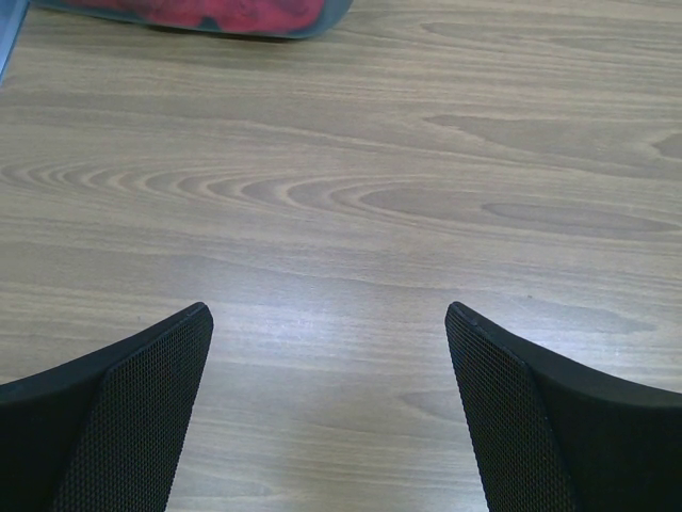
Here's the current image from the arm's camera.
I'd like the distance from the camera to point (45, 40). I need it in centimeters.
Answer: 36.2 centimeters.
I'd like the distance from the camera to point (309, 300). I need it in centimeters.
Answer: 30.5 centimeters.
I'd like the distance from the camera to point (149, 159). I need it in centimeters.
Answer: 33.3 centimeters.
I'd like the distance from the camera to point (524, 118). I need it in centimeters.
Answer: 34.5 centimeters.
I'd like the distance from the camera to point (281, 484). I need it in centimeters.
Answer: 27.4 centimeters.
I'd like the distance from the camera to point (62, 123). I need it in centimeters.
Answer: 34.1 centimeters.
